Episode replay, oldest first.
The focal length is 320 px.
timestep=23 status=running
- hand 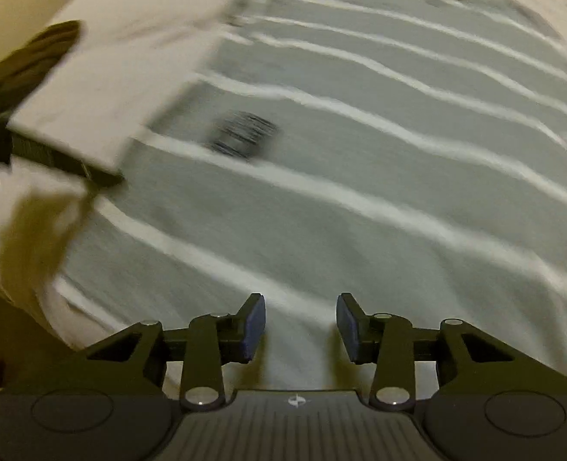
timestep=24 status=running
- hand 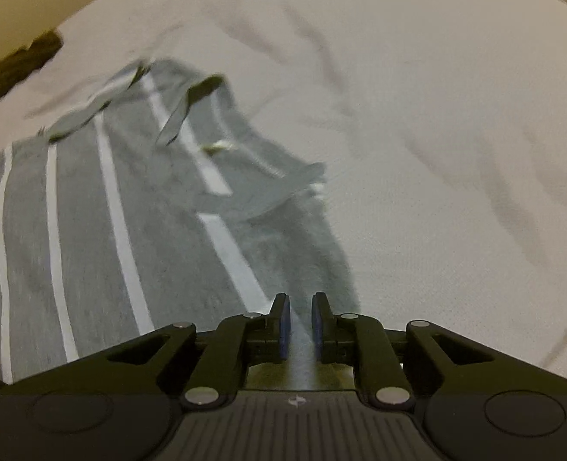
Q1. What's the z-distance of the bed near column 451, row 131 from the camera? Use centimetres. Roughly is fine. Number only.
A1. 22

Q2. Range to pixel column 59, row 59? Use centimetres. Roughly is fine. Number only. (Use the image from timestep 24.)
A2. 44

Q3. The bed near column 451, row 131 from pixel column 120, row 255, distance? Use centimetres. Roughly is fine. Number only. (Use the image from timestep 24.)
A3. 27

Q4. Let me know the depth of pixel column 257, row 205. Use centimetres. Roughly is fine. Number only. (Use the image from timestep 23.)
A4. 23

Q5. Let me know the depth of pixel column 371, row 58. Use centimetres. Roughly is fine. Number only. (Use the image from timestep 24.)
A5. 27

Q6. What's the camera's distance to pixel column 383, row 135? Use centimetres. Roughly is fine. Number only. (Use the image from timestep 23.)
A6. 24

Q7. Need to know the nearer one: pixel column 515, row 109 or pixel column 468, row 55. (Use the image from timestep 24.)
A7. pixel column 515, row 109

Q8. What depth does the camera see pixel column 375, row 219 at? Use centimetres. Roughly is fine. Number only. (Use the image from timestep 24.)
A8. 19

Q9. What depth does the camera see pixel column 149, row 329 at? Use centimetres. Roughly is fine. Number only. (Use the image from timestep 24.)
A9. 19

